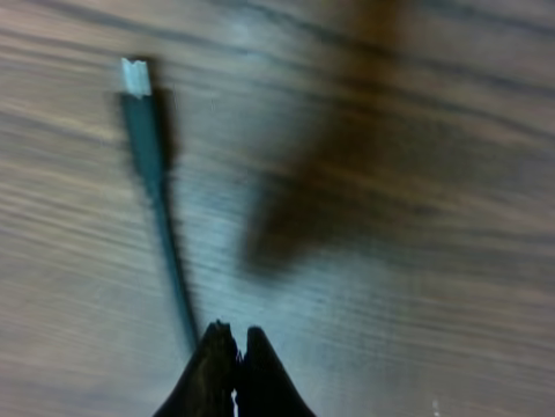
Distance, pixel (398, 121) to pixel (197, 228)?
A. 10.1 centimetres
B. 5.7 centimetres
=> B.
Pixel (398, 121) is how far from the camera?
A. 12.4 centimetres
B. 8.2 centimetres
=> B.
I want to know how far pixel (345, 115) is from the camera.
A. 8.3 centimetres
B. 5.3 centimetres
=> A.
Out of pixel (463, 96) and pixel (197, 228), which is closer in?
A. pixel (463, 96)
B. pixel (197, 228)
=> A.
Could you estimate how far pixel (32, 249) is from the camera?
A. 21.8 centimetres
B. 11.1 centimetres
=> B.
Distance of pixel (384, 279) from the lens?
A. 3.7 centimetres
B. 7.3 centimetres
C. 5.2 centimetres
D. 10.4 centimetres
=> D.
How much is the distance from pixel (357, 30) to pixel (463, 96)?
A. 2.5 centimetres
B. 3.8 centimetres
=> A.
